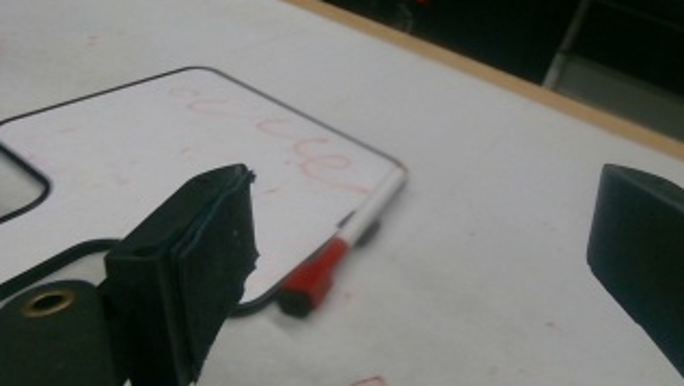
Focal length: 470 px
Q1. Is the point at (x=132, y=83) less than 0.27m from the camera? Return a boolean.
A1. False

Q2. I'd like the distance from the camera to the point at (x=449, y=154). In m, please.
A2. 0.341m

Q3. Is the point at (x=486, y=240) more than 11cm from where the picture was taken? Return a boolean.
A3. True

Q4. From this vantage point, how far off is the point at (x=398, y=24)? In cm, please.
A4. 192.6cm

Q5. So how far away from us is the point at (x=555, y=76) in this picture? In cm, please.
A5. 157.5cm

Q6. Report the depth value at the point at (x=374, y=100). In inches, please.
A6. 15.4in

